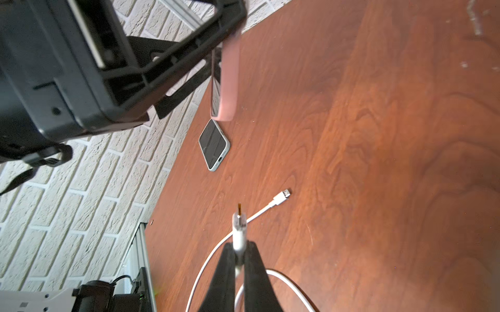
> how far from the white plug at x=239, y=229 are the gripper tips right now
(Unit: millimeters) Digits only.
20
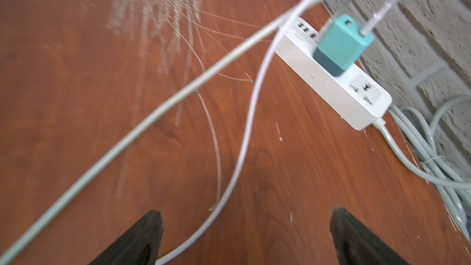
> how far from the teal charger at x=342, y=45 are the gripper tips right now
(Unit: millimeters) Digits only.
187
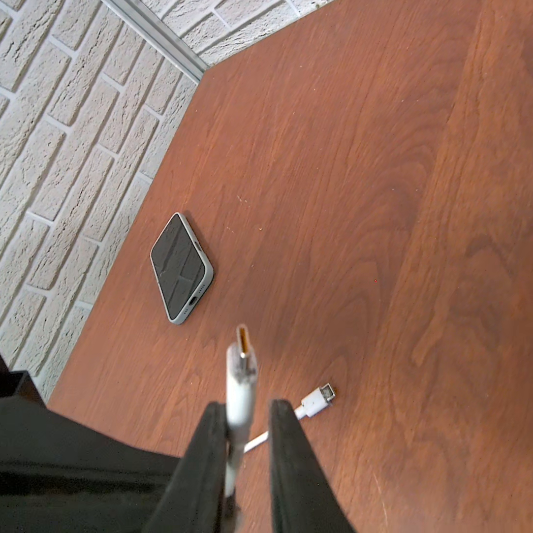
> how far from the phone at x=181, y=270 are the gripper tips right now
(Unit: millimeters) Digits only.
312
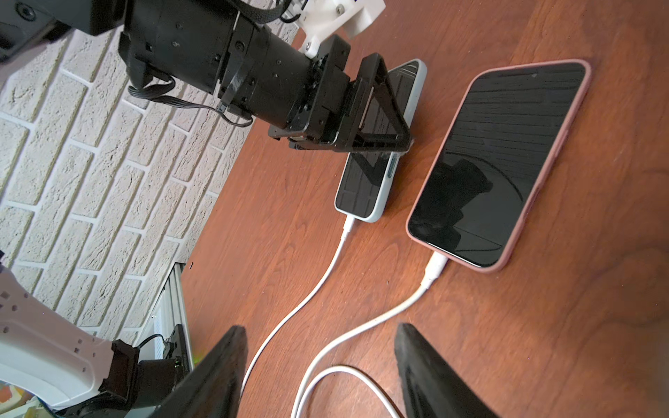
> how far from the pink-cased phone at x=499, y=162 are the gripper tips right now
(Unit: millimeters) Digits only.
170
